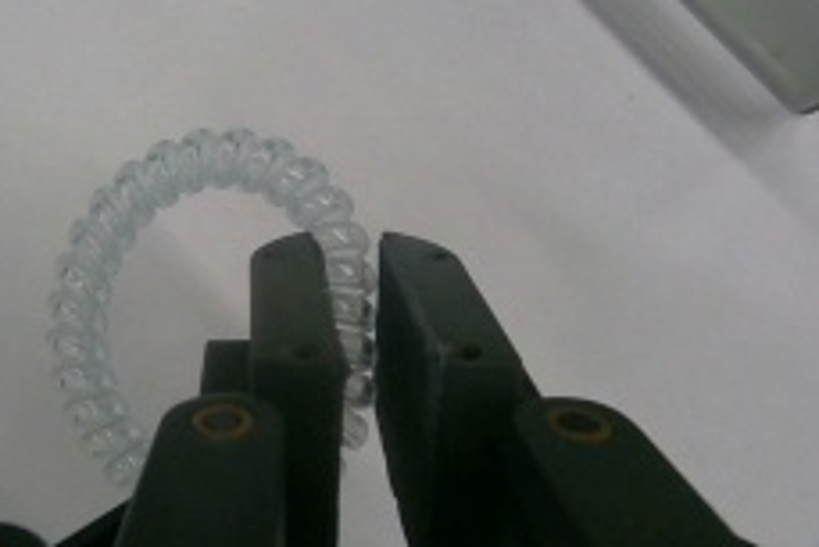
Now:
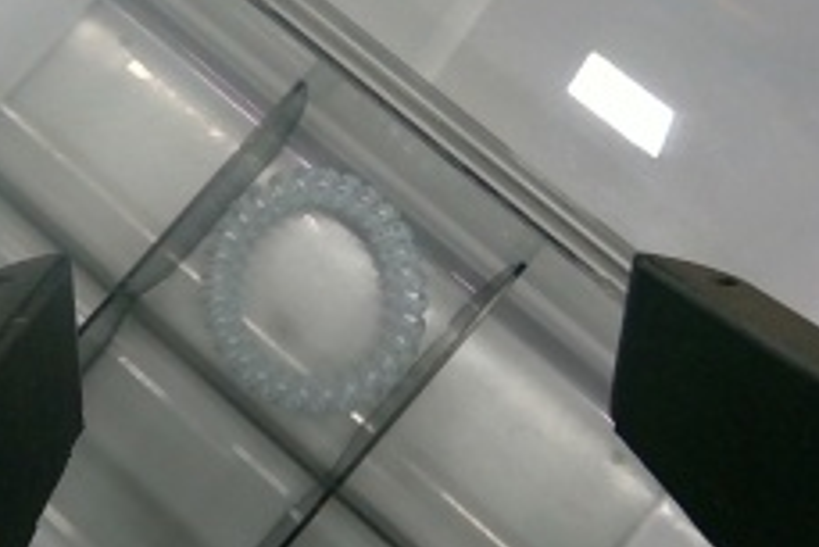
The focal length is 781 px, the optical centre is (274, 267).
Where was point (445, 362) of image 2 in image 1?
out of view
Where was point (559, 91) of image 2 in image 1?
out of view
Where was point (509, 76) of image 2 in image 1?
out of view
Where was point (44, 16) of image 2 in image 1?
out of view
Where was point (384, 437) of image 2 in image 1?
out of view
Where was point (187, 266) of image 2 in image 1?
out of view
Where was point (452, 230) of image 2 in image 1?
out of view
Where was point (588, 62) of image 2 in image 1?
out of view
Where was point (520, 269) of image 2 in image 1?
out of view
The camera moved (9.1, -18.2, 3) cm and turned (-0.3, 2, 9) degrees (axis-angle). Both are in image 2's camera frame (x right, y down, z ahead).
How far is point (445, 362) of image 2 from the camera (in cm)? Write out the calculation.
In image 1: out of view, so can't triangulate
Depth by eye ≈ 17.8 cm
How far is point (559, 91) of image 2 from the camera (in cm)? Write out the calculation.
In image 1: out of view, so can't triangulate
Depth by eye ≈ 18.5 cm
